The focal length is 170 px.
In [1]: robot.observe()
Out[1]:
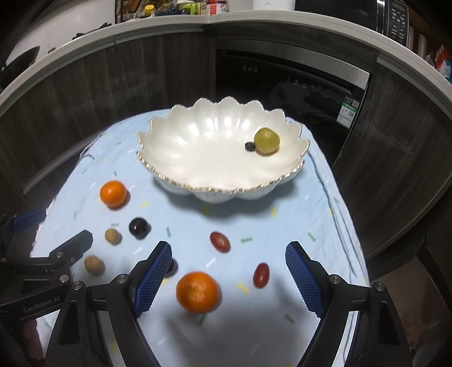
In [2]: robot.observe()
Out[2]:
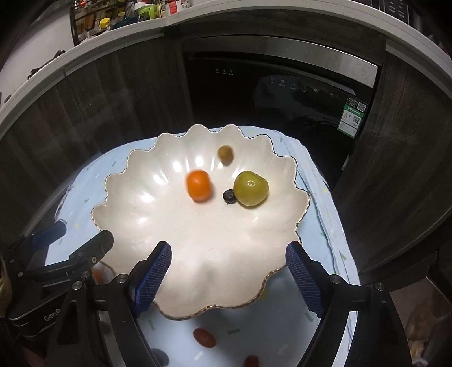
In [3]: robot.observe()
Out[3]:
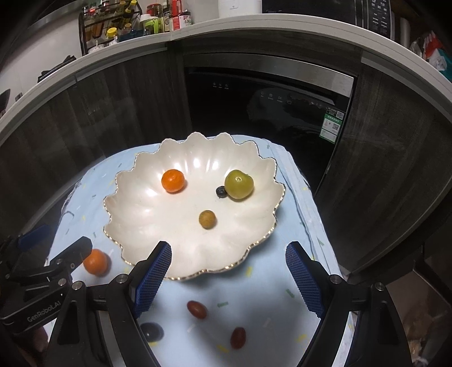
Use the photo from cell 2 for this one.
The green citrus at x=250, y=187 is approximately 0.047 m in width.
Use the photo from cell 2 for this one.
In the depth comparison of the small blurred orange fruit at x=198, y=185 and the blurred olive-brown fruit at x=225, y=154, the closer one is the small blurred orange fruit.
